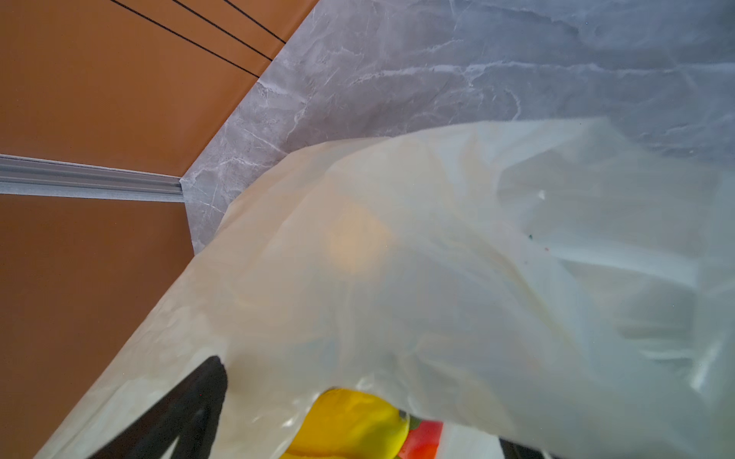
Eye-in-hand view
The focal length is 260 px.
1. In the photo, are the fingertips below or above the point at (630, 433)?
above
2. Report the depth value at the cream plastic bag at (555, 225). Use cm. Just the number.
19.2
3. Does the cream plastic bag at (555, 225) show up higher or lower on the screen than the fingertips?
higher
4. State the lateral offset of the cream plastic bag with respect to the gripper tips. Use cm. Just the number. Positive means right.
14.9
